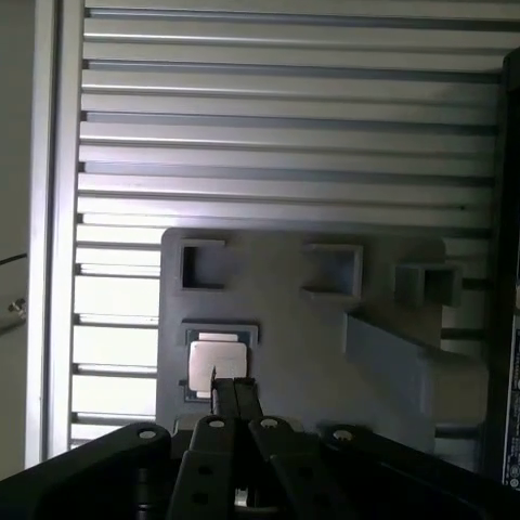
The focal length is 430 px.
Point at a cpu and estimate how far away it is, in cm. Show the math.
Position in the image: (217, 362)
Endpoints: (187, 366), (247, 366)
Span in pixels = 247 - 187 = 60 px
True span ~ 4.4 cm
Distance = focal length * true span / span in pixels = 430 * 4.4 / 60 = 31.5 cm
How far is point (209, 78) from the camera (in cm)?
32.9
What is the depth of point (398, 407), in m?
0.331
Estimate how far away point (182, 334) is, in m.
0.320
